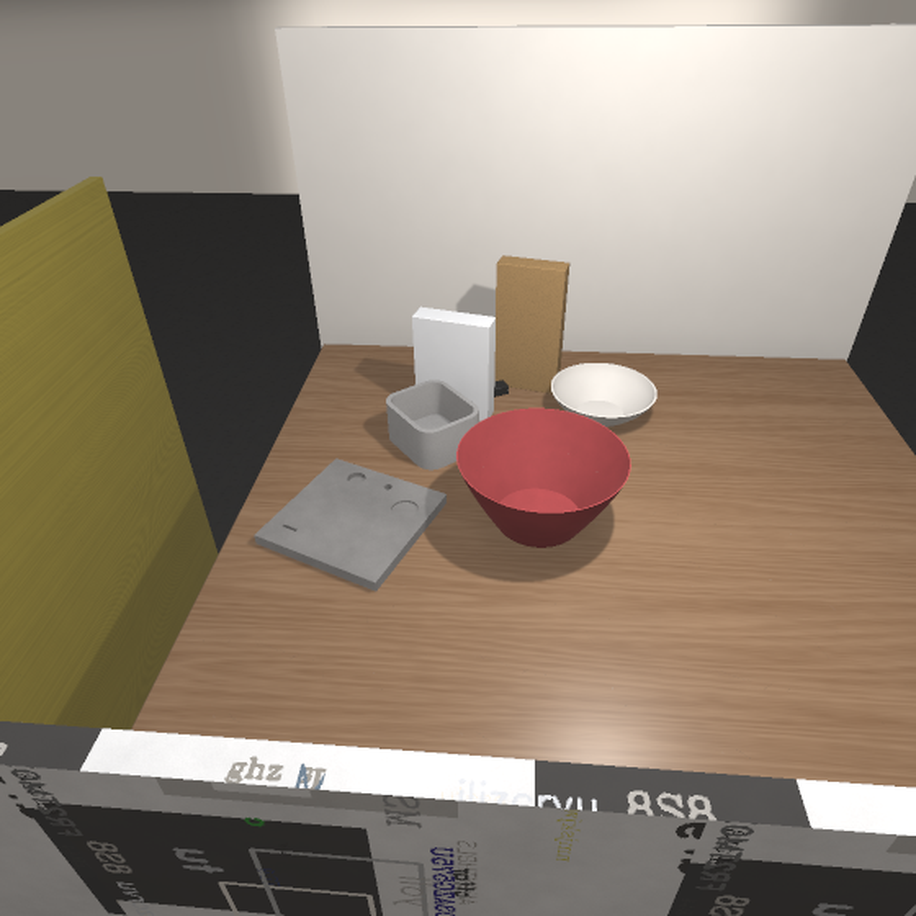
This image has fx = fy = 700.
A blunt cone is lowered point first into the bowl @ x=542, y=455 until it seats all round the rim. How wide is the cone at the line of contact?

21 cm.

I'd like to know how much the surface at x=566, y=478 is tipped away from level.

61 deg.

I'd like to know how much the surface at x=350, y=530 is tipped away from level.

0 deg.

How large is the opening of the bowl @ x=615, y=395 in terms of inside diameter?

16 cm.

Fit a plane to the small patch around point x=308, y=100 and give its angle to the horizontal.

90 deg.

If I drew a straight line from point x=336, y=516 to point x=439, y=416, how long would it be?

28 cm.

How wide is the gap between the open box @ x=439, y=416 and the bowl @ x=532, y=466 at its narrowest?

7 cm.

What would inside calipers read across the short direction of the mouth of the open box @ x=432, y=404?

9 cm.

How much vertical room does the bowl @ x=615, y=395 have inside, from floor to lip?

5 cm.

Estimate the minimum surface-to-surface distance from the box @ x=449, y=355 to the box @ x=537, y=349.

8 cm.

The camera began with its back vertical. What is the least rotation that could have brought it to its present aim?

37 deg.

